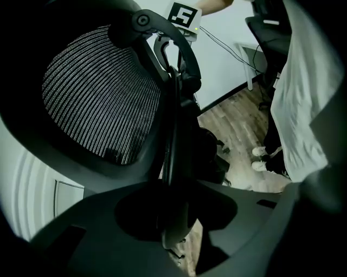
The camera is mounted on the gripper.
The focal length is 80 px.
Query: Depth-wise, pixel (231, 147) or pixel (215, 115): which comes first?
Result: Pixel (231, 147)
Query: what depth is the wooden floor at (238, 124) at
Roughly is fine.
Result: 84cm
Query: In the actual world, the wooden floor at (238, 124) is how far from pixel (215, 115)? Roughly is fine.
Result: 37cm
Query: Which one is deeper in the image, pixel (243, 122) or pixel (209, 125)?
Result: Pixel (209, 125)
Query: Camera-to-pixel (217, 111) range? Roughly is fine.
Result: 111cm
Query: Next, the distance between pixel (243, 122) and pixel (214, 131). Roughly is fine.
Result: 39cm
